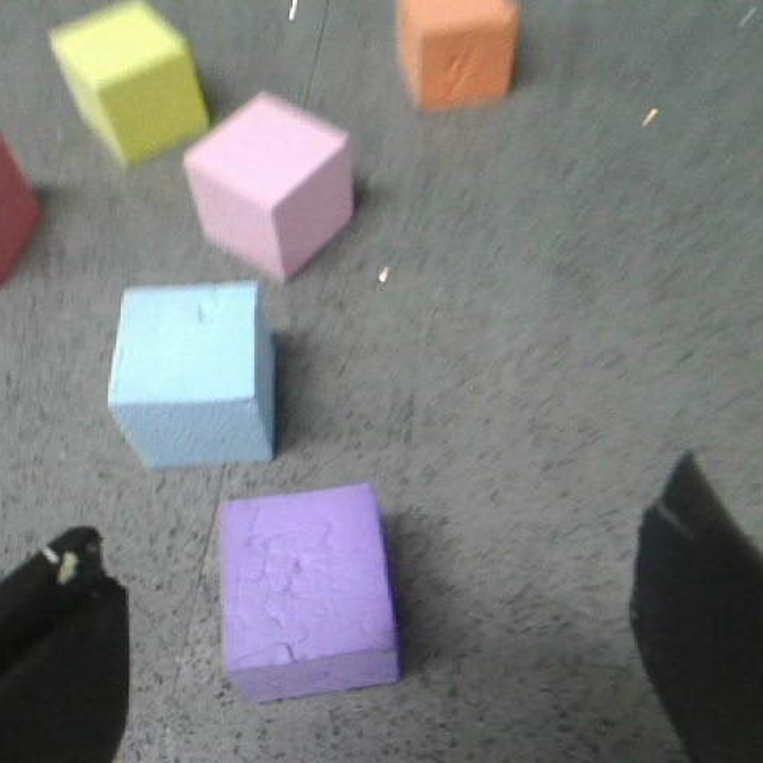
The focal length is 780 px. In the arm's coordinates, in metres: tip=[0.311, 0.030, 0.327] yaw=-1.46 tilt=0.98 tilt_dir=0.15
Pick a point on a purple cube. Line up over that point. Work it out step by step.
Purple cube: at (307, 608)
Going straight down, the gripper lands: below the image
Error right in the image ≈ -0.033 m
Error up in the image ≈ 0.048 m
Image right, in the arm's axes = (cos(yaw), sin(yaw)) = (cos(-1.46), sin(-1.46)) = (0.111, -0.994)
Image up, in the arm's axes = (-sin(yaw), cos(yaw)) = (0.994, 0.111)
Move = error right * image right + error up * image up = -0.033 * (0.111, -0.994) + 0.048 * (0.994, 0.111) = (0.044, 0.038) m
Target = tip + move = (0.311, 0.030) + (0.044, 0.038) = (0.355, 0.068) m
Distance to move = sqrt(0.044^2 + 0.038^2) = 0.058 m
Lined up already (within 0.02 m)? 0.058 >= 0.02, so no
